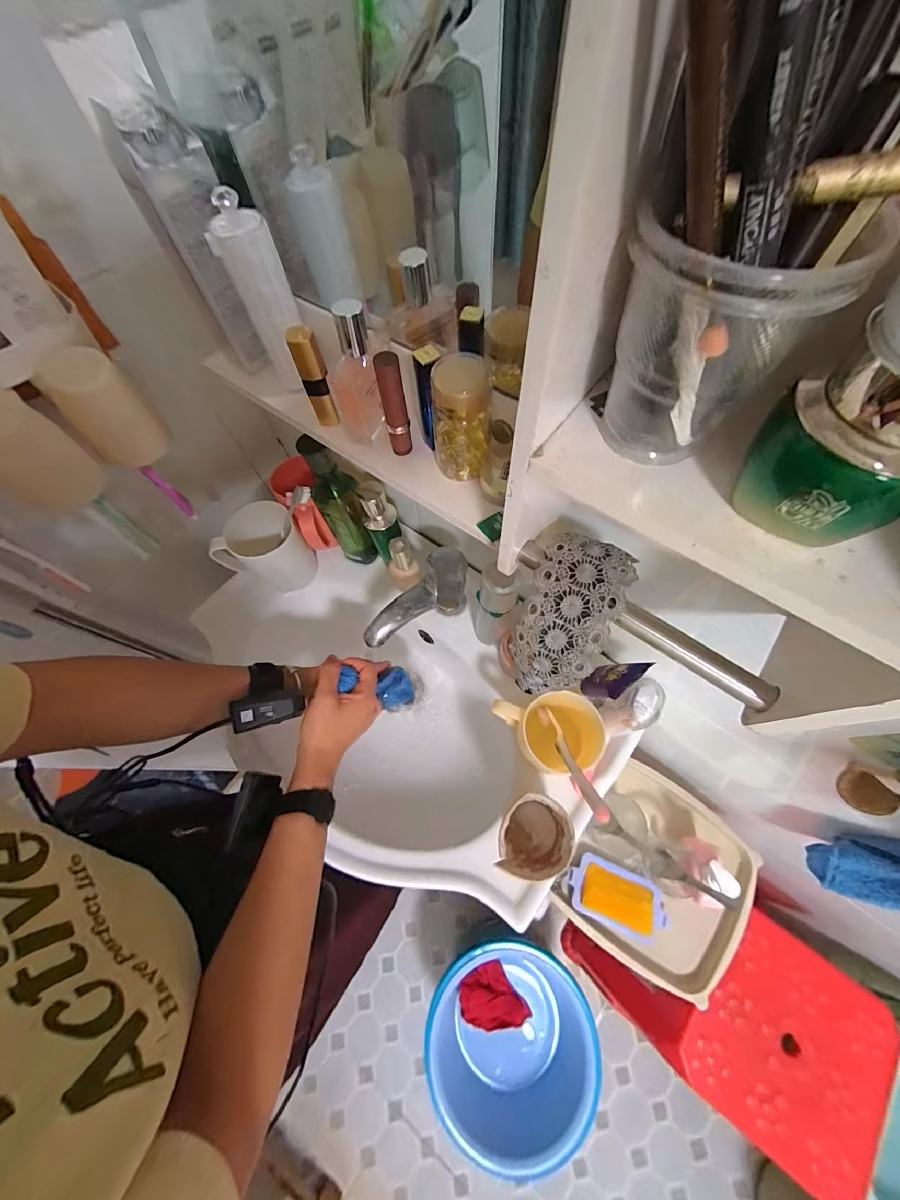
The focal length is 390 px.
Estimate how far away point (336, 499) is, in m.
0.493
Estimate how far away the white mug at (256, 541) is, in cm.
56.0
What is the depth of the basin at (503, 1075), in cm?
80.8
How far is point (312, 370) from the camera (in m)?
0.323
